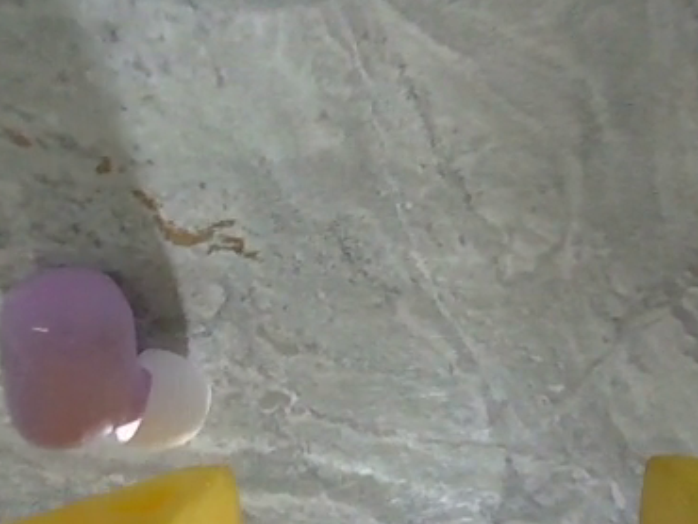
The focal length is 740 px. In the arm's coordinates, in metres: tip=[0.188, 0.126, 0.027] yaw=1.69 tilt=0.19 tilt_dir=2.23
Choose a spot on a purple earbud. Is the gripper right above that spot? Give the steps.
Purple earbud: at (72, 353)
Going straight down, the gripper lands at: (423, 424)
Offset right in the picture ~ -0.042 m
Offset up in the picture ~ 0.023 m
Picture right, in the arm's axes = (cos(yaw), sin(yaw)) = (cos(1.69), sin(1.69)) = (-0.119, 0.993)
Picture up, in the arm's axes = (-sin(yaw), cos(yaw)) = (-0.993, -0.119)
Move = offset right * picture right + offset up * picture up = -0.042 * (-0.119, 0.993) + 0.023 * (-0.993, -0.119) = (-0.018, -0.044) m
New position = tip + move = (0.188, 0.126) + (-0.018, -0.044) = (0.170, 0.082) m
Distance to move = sqrt((-0.018)**2 + (-0.044)**2) = 0.048 m
Lined up (within 0.02 m)? 0.048 >= 0.02, so no
